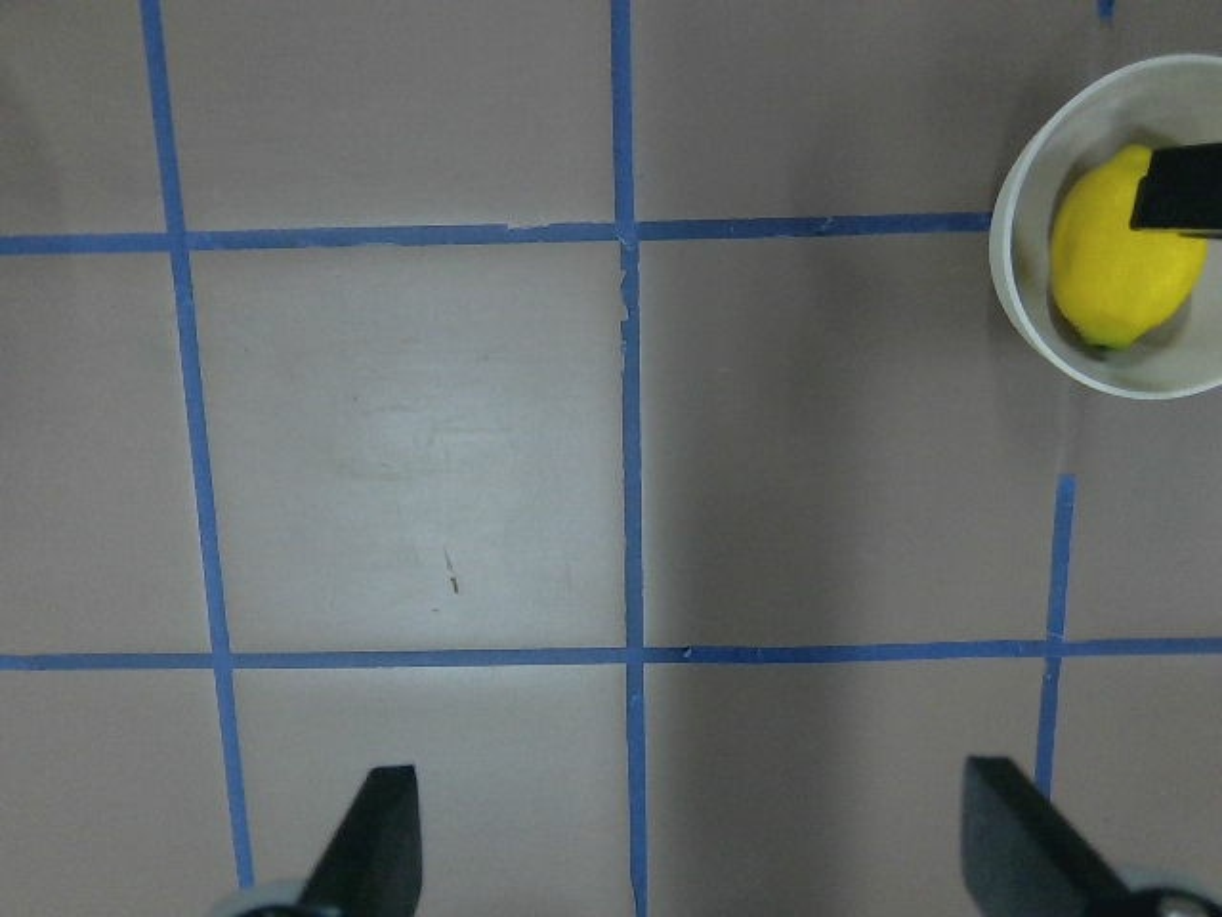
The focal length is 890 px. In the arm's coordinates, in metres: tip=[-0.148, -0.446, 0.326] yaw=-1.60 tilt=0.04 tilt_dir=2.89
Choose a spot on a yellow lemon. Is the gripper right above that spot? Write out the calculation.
Yellow lemon: at (1121, 281)
Going straight down, the gripper lands at: (648, 473)
Offset right in the image ≈ 0.222 m
Offset up in the image ≈ 0.097 m
Image right, in the arm's axes = (cos(yaw), sin(yaw)) = (cos(-1.60), sin(-1.60)) = (-0.029, -1.000)
Image up, in the arm's axes = (-sin(yaw), cos(yaw)) = (1.000, -0.029)
Move = offset right × image right + offset up × image up = 0.222 × (-0.029, -1.000) + 0.097 × (1.000, -0.029) = (0.091, -0.225) m
New position = tip + move = (-0.148, -0.446) + (0.091, -0.225) = (-0.057, -0.671) m
Length of the move = √(0.091² + (-0.225)²) = 0.243 m
Lined up (within 0.02 m)? 0.243 ≥ 0.02, so no
